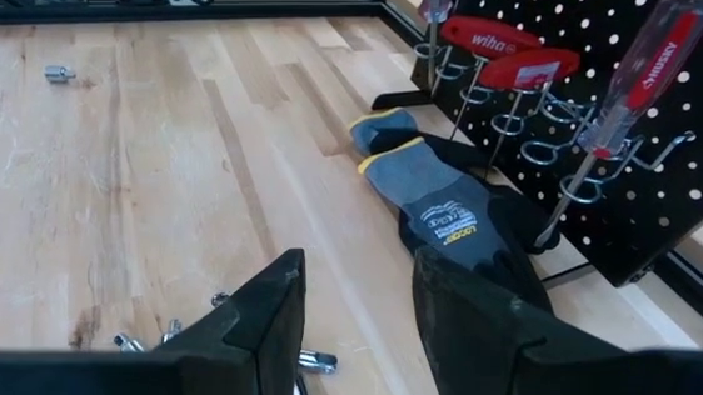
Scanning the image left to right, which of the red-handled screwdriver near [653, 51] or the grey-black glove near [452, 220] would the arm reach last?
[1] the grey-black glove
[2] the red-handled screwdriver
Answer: 2
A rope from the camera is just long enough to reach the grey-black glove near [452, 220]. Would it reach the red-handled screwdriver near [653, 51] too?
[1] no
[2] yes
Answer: 2
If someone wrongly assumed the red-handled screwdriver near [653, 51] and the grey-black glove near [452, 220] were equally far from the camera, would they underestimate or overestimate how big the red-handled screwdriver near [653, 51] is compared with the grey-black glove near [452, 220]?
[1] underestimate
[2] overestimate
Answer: 2
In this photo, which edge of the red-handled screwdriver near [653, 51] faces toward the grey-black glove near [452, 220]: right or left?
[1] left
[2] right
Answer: 1
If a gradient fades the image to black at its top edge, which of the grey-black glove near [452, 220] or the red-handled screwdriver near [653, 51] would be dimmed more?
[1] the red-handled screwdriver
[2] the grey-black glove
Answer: 1
